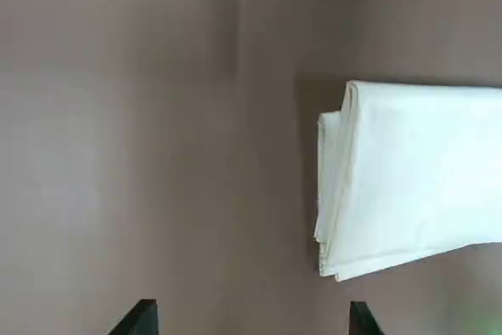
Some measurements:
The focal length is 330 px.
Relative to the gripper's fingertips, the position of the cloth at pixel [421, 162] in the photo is higher.
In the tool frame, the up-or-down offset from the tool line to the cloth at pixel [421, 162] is 6.3 cm up.
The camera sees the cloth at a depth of 44.8 cm.
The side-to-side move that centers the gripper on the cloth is 20.6 cm to the right.
